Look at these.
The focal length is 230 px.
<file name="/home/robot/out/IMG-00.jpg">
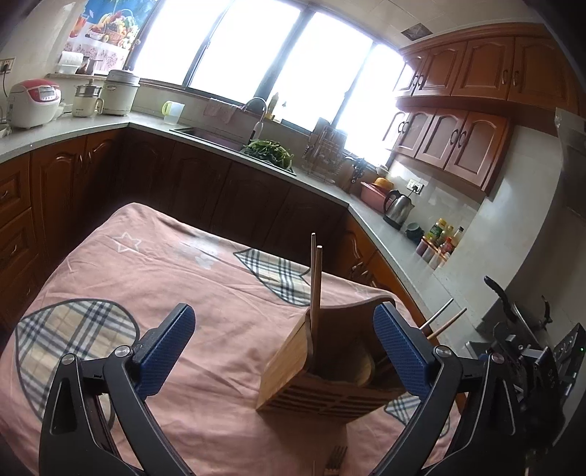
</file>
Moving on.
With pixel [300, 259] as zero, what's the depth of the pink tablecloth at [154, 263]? About -1.094 m.
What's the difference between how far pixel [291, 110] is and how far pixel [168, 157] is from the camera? Roughly 0.571 m.
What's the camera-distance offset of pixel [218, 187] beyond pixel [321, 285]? Pixel [218, 187] sits 0.682 m further back.
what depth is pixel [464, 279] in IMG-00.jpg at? It's 0.709 m away.
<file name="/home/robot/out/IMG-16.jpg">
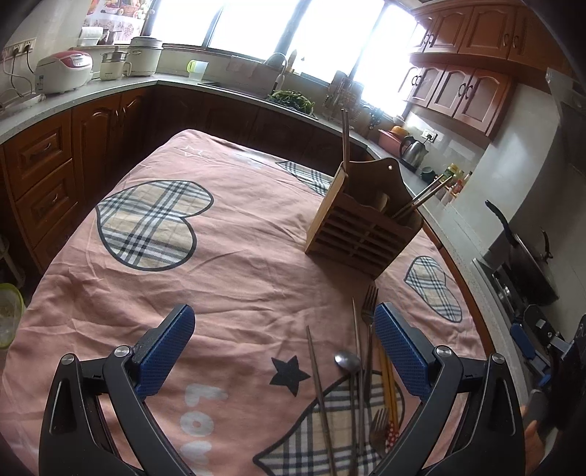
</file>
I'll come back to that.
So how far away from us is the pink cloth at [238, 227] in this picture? Around 0.333 m.
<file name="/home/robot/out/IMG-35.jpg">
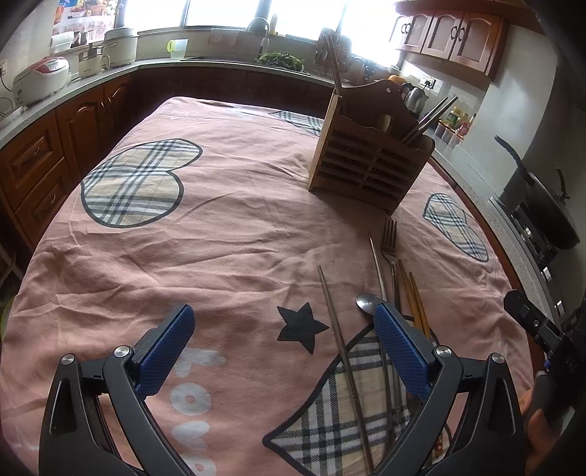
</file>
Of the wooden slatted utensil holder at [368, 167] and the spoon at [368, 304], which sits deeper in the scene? I'd go with the wooden slatted utensil holder.
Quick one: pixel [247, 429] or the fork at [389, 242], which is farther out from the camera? Looks like the fork at [389, 242].
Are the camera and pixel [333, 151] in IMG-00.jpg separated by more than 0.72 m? Yes.
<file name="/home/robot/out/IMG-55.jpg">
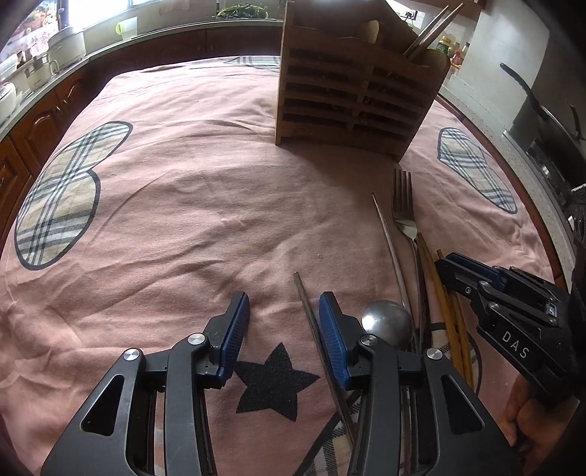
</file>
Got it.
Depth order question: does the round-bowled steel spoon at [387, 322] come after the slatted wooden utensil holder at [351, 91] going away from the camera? No.
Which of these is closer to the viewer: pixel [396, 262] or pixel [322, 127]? Looks like pixel [396, 262].
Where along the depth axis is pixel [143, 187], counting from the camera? It's roughly 0.152 m from the lens.
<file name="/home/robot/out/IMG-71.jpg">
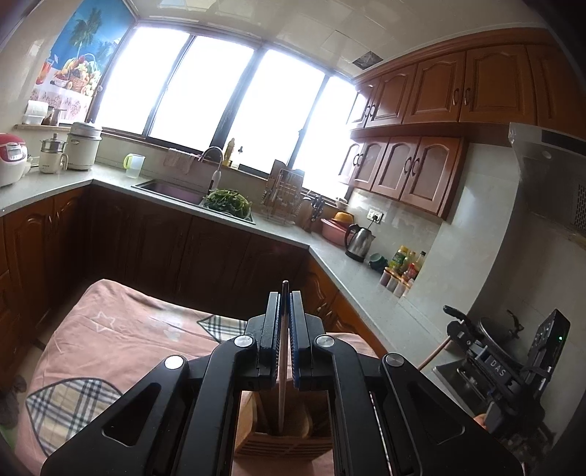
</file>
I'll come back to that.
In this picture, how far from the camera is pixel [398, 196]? Its depth is about 1.113 m.
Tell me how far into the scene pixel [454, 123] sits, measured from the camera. Estimated at 0.681 m.
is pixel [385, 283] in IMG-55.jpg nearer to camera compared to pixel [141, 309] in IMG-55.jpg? No.
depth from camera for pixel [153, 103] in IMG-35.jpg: 1.053 m.
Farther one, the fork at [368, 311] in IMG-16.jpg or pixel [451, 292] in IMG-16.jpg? Pixel [451, 292] in IMG-16.jpg is further away.
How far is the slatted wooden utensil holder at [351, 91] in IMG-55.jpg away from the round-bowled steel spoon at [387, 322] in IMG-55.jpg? About 0.177 m, straight-line.
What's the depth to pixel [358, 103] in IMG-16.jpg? Roughly 1.428 m from the viewpoint.
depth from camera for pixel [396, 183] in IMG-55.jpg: 0.192 m from the camera.
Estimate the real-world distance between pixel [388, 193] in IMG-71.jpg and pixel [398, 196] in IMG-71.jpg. Roughly 0.088 m in a straight line.
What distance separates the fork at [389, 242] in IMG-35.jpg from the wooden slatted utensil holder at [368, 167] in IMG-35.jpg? Looks like 0.102 m.
